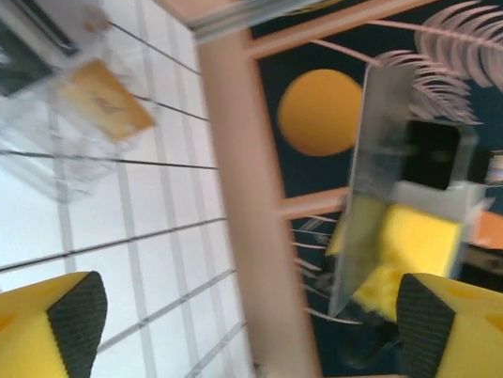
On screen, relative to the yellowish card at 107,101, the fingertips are lower.
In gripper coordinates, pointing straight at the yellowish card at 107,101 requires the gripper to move down.
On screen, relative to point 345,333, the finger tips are higher.
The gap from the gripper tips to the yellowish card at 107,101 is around 29.9 cm.
